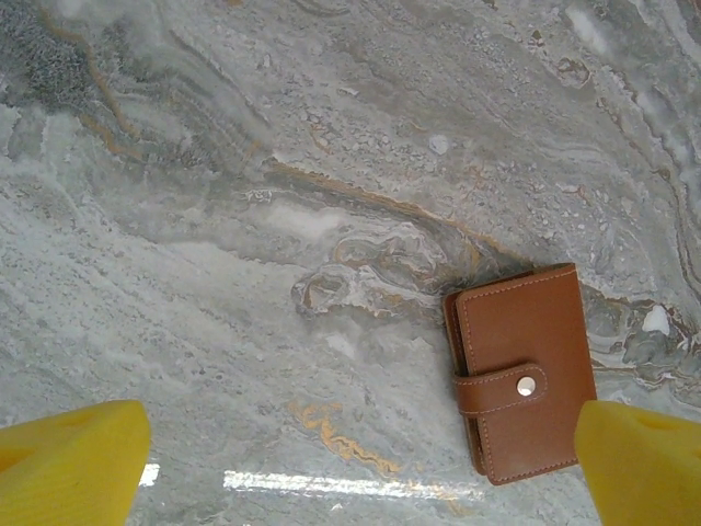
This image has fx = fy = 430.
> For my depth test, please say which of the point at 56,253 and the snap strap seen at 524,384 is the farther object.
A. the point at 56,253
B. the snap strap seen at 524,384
B. the snap strap seen at 524,384
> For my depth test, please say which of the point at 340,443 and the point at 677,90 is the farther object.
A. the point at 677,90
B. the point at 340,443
A. the point at 677,90
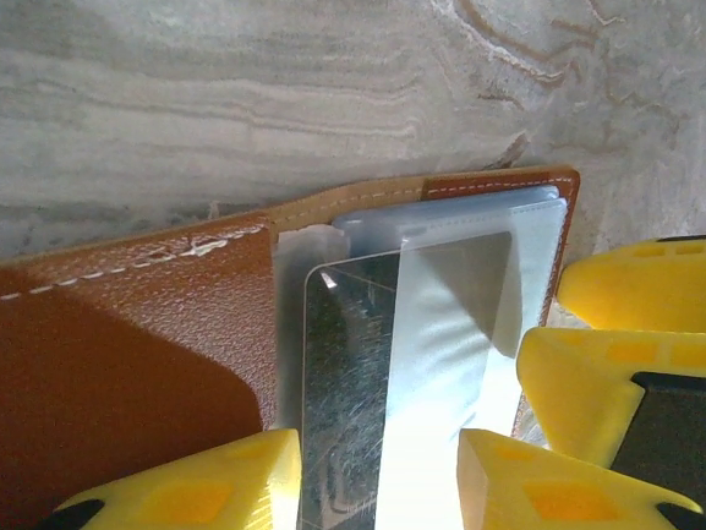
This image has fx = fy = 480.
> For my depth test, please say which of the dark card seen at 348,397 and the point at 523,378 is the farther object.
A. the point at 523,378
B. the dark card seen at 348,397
A. the point at 523,378
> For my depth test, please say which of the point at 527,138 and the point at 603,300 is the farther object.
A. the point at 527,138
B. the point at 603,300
B. the point at 603,300
